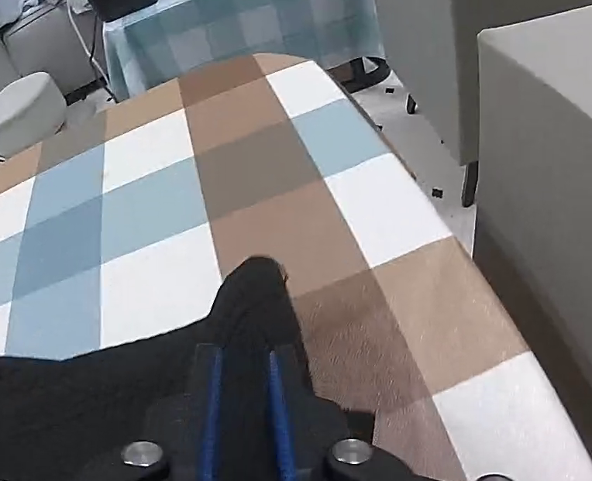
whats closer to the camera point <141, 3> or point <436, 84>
point <436, 84>
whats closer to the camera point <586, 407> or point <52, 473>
point <52, 473>
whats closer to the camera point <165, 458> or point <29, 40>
point <165, 458>
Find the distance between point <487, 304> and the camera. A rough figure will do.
0.19 m
